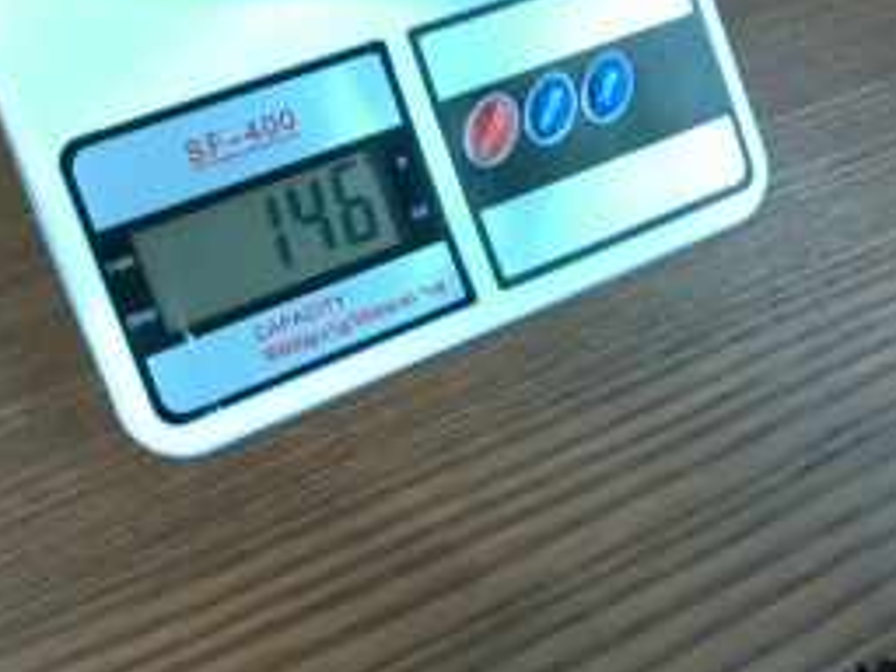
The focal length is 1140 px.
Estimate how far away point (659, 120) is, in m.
0.24
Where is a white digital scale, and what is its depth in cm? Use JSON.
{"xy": [383, 120], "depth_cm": 22.4}
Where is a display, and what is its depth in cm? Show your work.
Position in the image: (299, 225)
Edges: (151, 284), (387, 194)
Size in pixels = √((387 - 151)² + (284 - 194)²) = 253 px
Physical size ≈ 4.9 cm
Depth = focal length · physical size / size in pixels = 1140 · 4.9 / 253 = 22.1 cm
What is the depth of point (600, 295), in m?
0.25
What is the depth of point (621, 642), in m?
0.24
